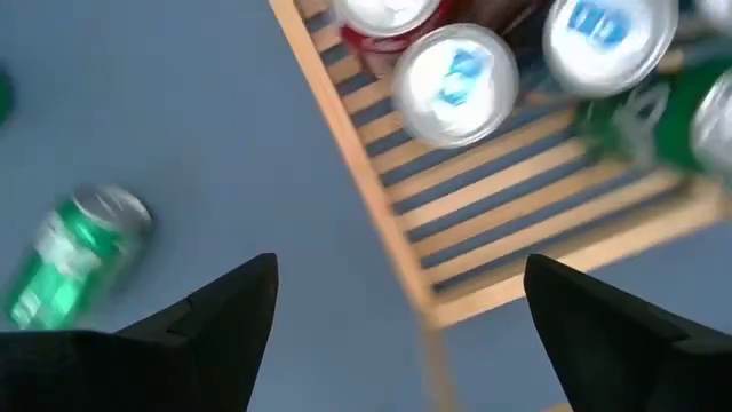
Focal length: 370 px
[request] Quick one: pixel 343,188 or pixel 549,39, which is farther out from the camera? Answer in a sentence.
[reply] I think pixel 343,188.
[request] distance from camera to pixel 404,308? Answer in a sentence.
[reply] Its depth is about 32.3 cm.
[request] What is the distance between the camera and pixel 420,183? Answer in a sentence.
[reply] It's roughly 30.0 cm from the lens.
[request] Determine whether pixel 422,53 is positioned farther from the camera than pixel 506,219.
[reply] No.
